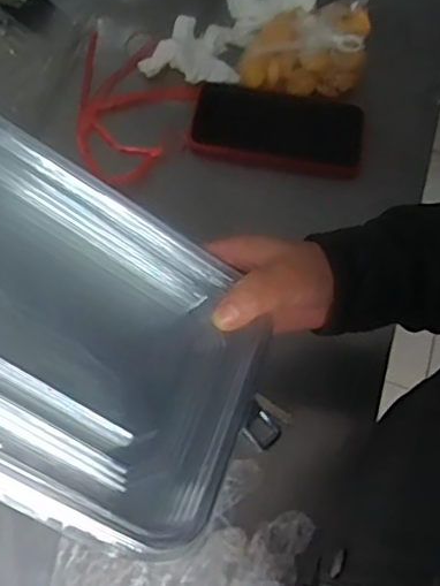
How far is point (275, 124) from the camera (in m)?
0.616
